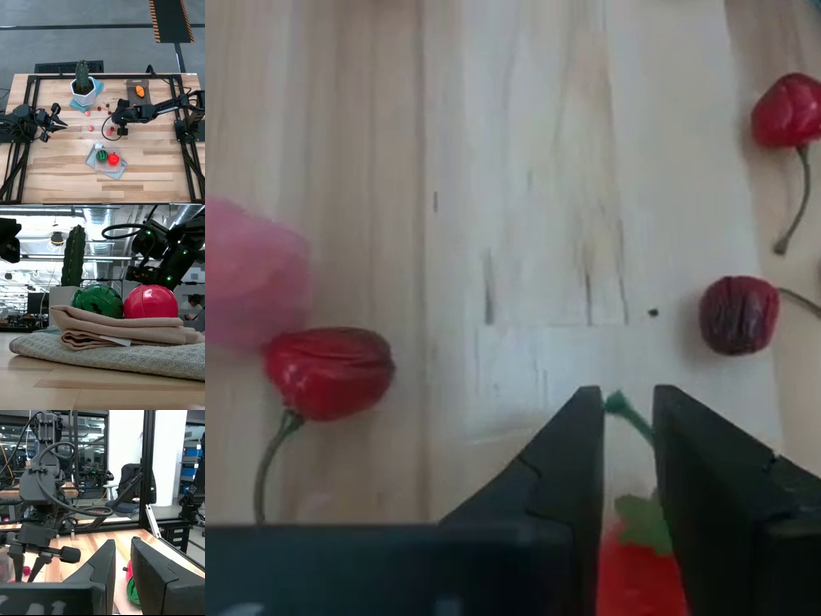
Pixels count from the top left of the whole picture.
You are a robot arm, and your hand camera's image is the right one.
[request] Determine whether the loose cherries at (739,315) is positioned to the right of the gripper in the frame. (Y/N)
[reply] Y.
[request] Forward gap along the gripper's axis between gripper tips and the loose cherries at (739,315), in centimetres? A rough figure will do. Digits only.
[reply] 4
